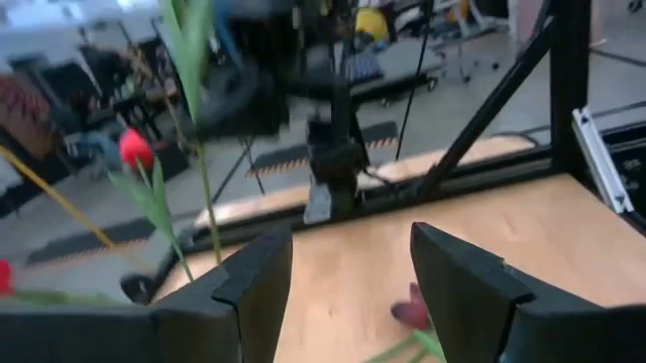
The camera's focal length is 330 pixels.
Which is further off, the point at [59, 216] or the point at [257, 160]?
The point at [59, 216]
Depth to the point at [70, 32], please. Answer in feet.
14.6 ft
Is the separation between the point at [499, 202] and the camera under 1 ft?
No
What's farther from the viewpoint: the point at [509, 55] or the point at [159, 249]?
The point at [509, 55]
Estimate depth: the point at [597, 99]. Answer in feet.
7.7 ft
